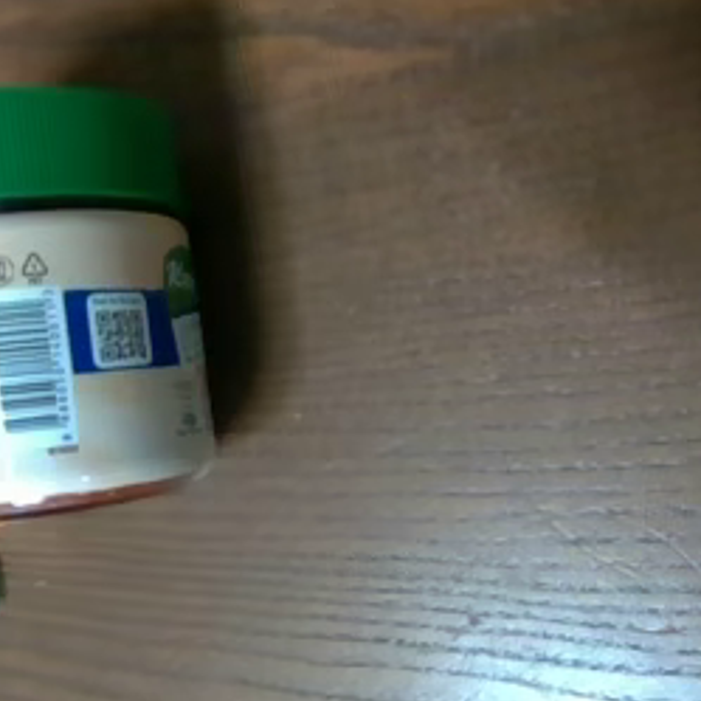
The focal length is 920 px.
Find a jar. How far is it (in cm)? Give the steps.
Pixel: (32, 257)
Opposite edges: (6, 87), (70, 507)
Apparent size = sqrt((70 - 6)^2 + (507 - 87)^2) = 425 px
Real size ≈ 8.4 cm
Depth = focal length * real size / apparent size = 920 * 8.4 / 425 = 18.2 cm
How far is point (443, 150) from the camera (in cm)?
20.5
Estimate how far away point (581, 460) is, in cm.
20.2
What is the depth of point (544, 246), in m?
0.199
